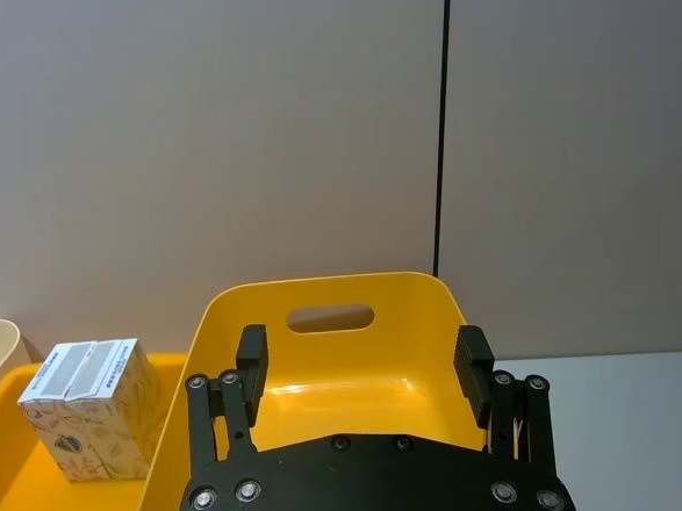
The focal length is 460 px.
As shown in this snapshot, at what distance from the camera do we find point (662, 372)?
0.436m

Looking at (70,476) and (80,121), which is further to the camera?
(70,476)

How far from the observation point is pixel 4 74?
322 millimetres

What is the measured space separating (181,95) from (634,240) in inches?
15.35

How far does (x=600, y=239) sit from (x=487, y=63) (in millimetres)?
187

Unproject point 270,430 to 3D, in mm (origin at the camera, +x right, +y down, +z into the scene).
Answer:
(-64, 157, 411)

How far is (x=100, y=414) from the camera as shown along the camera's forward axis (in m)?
0.321

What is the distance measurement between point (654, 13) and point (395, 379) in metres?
0.353

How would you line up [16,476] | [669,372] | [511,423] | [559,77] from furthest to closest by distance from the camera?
[669,372], [16,476], [559,77], [511,423]

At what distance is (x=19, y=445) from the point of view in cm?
38.3

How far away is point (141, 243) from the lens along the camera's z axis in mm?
397

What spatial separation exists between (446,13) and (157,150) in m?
0.234

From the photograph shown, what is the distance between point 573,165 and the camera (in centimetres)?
35.8

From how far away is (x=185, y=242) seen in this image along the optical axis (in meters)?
0.397

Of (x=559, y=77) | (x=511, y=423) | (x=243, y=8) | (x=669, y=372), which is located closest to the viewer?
(x=511, y=423)

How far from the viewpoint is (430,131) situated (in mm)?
345

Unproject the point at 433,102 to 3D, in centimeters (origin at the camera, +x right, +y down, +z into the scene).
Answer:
(6.8, -11.2, 33.4)

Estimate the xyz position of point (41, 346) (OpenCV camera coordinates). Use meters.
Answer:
(-0.309, 0.094, 0.463)

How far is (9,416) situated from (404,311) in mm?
347

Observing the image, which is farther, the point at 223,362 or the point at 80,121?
the point at 223,362

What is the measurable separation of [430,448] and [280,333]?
31.6 cm

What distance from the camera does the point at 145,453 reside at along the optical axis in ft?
1.158

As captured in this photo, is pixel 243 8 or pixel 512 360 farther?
pixel 512 360
